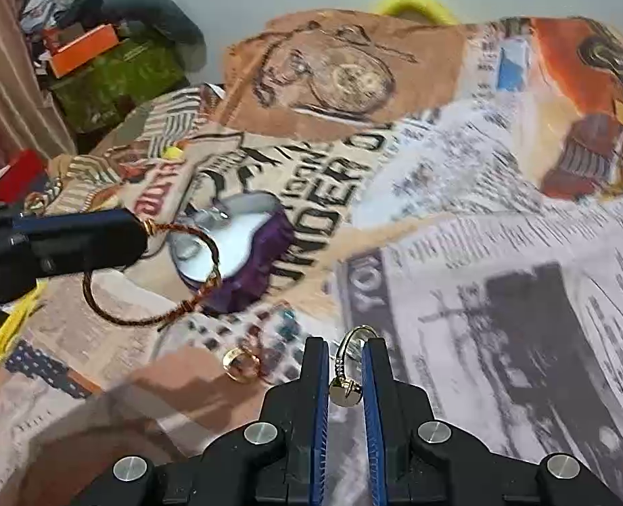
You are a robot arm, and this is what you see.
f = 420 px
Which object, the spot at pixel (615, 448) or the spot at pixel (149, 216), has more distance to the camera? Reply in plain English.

Looking at the spot at pixel (615, 448) and the spot at pixel (149, 216), the one further back is the spot at pixel (149, 216).

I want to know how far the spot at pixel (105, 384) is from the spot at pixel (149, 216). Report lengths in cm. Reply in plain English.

The direct distance between the spot at pixel (105, 384) and the spot at pixel (149, 216) works out to 19.0 centimetres.

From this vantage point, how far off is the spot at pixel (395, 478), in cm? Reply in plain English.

From the viewpoint of this photo, the spot at pixel (395, 478) is 6.9 centimetres away.

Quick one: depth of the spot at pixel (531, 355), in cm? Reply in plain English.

The camera sees the spot at pixel (531, 355) at a depth of 19.9 centimetres.

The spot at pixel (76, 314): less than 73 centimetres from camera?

yes

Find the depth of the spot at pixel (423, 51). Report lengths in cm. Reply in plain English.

The camera's distance to the spot at pixel (423, 51) comes out to 64.4 centimetres.

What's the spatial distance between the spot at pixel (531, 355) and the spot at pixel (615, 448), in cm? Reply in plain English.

distance from the spot at pixel (531, 355) to the spot at pixel (615, 448) is roughly 7.2 centimetres

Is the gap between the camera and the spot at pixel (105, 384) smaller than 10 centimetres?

no

